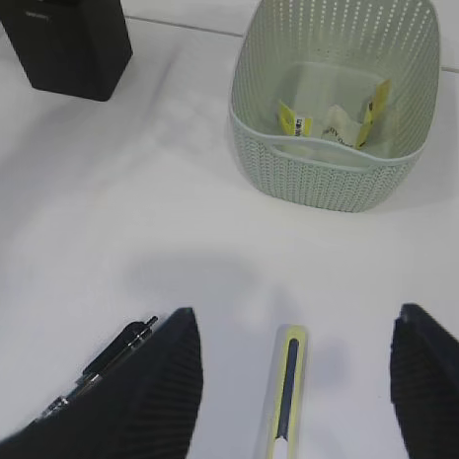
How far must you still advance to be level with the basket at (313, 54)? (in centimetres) 42.5 centimetres
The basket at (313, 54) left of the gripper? no
